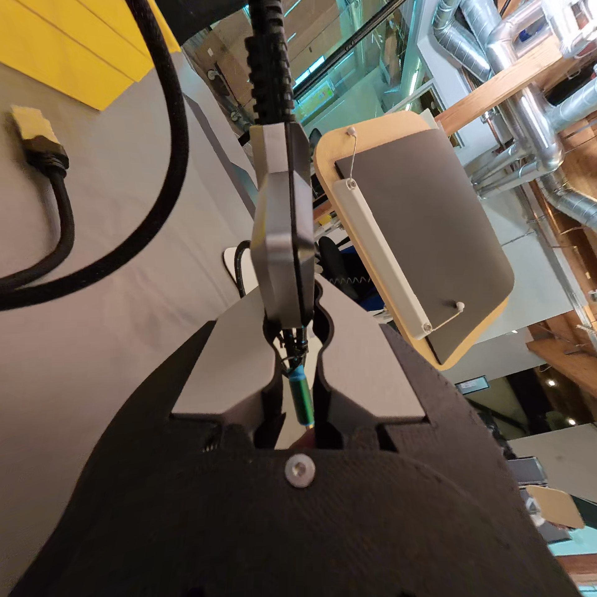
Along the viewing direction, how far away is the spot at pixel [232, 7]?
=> ~79 centimeters
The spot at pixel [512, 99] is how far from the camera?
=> ~228 centimeters
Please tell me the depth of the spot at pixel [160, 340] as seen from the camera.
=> ~19 centimeters
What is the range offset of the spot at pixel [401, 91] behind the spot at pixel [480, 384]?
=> ~162 centimeters
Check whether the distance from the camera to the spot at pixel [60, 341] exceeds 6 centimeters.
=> yes
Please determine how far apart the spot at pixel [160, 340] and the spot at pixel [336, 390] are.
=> ~17 centimeters
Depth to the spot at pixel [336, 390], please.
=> ~7 centimeters
